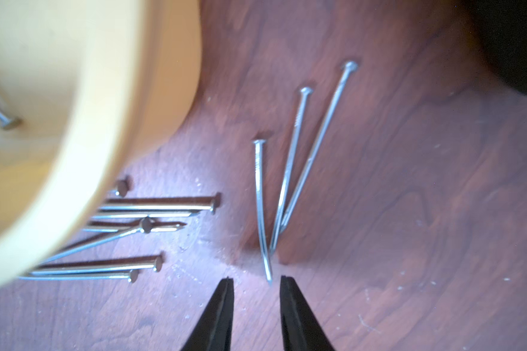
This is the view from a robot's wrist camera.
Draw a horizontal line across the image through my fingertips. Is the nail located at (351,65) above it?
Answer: Yes.
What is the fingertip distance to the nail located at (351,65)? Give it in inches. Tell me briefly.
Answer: About 3.9 in from the nail located at (351,65).
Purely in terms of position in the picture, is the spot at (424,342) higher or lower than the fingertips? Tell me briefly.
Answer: The spot at (424,342) is lower in the picture.
